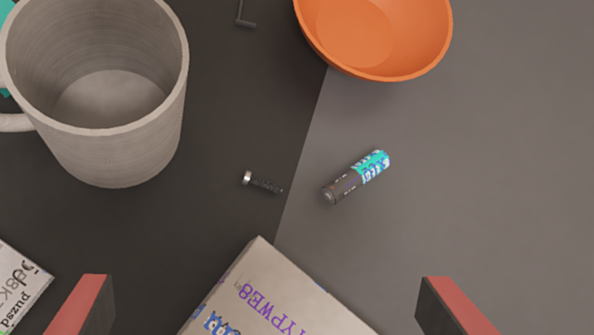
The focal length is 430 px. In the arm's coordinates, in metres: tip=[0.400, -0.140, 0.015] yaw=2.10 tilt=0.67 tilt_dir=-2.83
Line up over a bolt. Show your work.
Bolt: pixel (260, 183)
Going straight down, the gripper lands at: (217, 299)
Error right in the image ~ 0.030 m
Error up in the image ~ 0.073 m
Image right, in the arm's axes = (cos(yaw), sin(yaw)) = (cos(2.10), sin(2.10)) = (-0.505, 0.863)
Image up, in the arm's axes = (-sin(yaw), cos(yaw)) = (-0.863, -0.505)
Move = error right * image right + error up * image up = 0.030 * (-0.505, 0.863) + 0.073 * (-0.863, -0.505) = (-0.078, -0.011) m
Goal = tip + move = (0.400, -0.140) + (-0.078, -0.011) = (0.322, -0.151) m
Length of the move = sqrt((-0.078)**2 + (-0.011)**2) = 0.079 m
Lined up already (within 0.02 m)? 0.079 >= 0.02, so no
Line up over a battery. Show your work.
Battery: pixel (355, 176)
Going straight down, the gripper lands at: (217, 299)
Error right in the image ~ 0.092 m
Error up in the image ~ 0.078 m
Image right, in the arm's axes = (cos(yaw), sin(yaw)) = (cos(2.10), sin(2.10)) = (-0.505, 0.863)
Image up, in the arm's axes = (-sin(yaw), cos(yaw)) = (-0.863, -0.505)
Move = error right * image right + error up * image up = 0.092 * (-0.505, 0.863) + 0.078 * (-0.863, -0.505) = (-0.114, 0.040) m
Goal = tip + move = (0.400, -0.140) + (-0.114, 0.040) = (0.286, -0.100) m
Length of the move = sqrt((-0.114)**2 + 0.040**2) = 0.121 m
Lined up already (within 0.02 m)? 0.121 >= 0.02, so no
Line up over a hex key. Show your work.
Hex key: pixel (241, 10)
Going straight down, the gripper lands at: (217, 299)
Error right in the image ~ 0.018 m
Error up in the image ~ 0.201 m
Image right, in the arm's axes = (cos(yaw), sin(yaw)) = (cos(2.10), sin(2.10)) = (-0.505, 0.863)
Image up, in the arm's axes = (-sin(yaw), cos(yaw)) = (-0.863, -0.505)
Move = error right * image right + error up * image up = 0.018 * (-0.505, 0.863) + 0.201 * (-0.863, -0.505) = (-0.183, -0.086) m
Goal = tip + move = (0.400, -0.140) + (-0.183, -0.086) = (0.217, -0.226) m
Length of the move = sqrt((-0.183)**2 + (-0.086)**2) = 0.202 m
Lined up already (within 0.02 m)? 0.202 >= 0.02, so no
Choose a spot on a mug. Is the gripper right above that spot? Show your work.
Mug: pixel (87, 81)
Going straight down, the gripper lands at: (217, 299)
Error right in the image ~ -0.081 m
Error up in the image ~ 0.134 m
Image right, in the arm's axes = (cos(yaw), sin(yaw)) = (cos(2.10), sin(2.10)) = (-0.505, 0.863)
Image up, in the arm's axes = (-sin(yaw), cos(yaw)) = (-0.863, -0.505)
Move = error right * image right + error up * image up = -0.081 * (-0.505, 0.863) + 0.134 * (-0.863, -0.505) = (-0.075, -0.138) m
Goal = tip + move = (0.400, -0.140) + (-0.075, -0.138) = (0.325, -0.278) m
Length of the move = sqrt((-0.075)**2 + (-0.138)**2) = 0.157 m
Lined up (within 0.02 m)? 0.157 >= 0.02, so no
